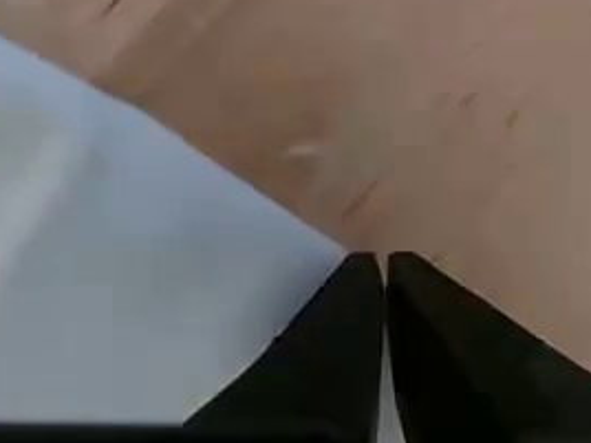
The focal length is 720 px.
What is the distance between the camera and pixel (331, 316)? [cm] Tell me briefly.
About 8.2 centimetres from the camera.
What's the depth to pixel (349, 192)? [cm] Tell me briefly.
Roughly 12.5 centimetres from the viewpoint.
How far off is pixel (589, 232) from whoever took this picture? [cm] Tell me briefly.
Estimated at 13.4 centimetres.
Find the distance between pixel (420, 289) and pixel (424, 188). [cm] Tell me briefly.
roughly 3.9 centimetres
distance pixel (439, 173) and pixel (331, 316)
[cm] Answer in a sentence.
They're about 5.3 centimetres apart.
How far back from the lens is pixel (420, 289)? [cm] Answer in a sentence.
The camera is 9.1 centimetres from pixel (420, 289).
